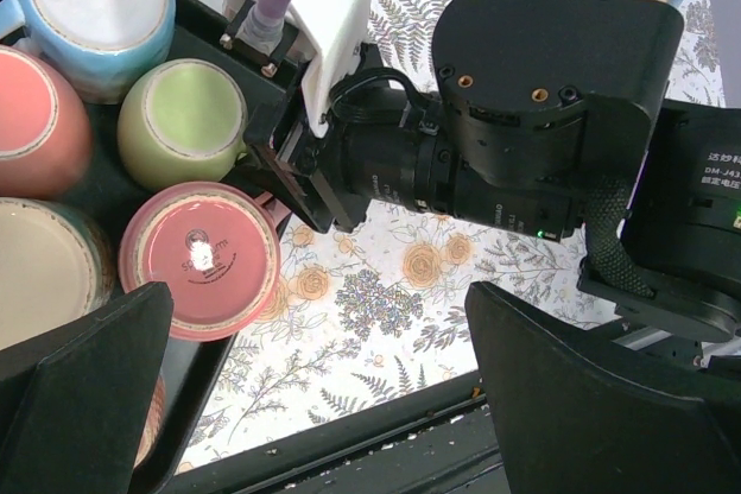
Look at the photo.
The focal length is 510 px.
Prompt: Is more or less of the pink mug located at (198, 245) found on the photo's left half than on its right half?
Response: more

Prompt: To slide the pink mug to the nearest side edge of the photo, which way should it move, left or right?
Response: left

